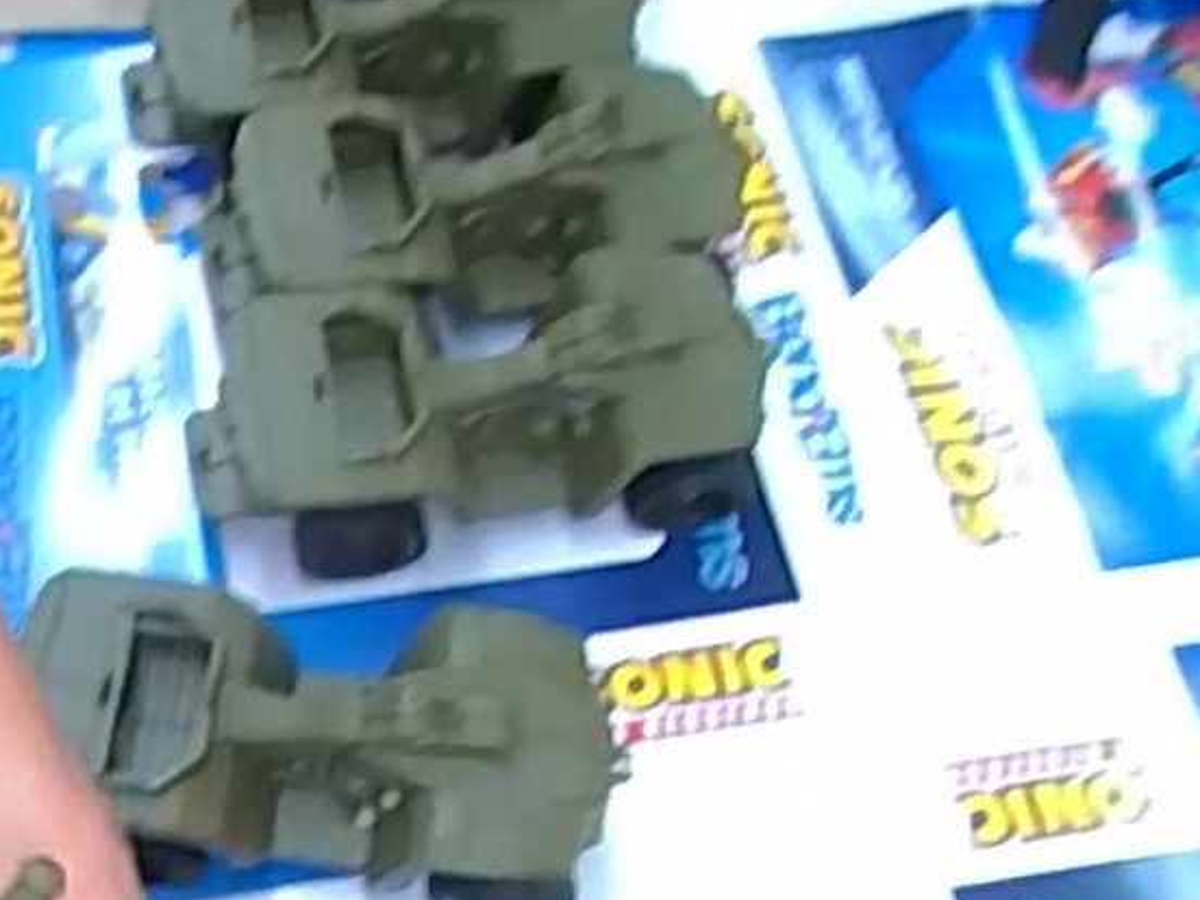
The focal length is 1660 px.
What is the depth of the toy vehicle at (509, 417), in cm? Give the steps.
Endpoints: (188, 453), (763, 379)
Real span ≈ 19.5 cm
Span in pixels = √((763 − 188)² + (453 − 379)²) = 580 px
Depth = focal length × real span ÷ span in pixels = 1660 × 19.5 ÷ 580 = 55.8 cm
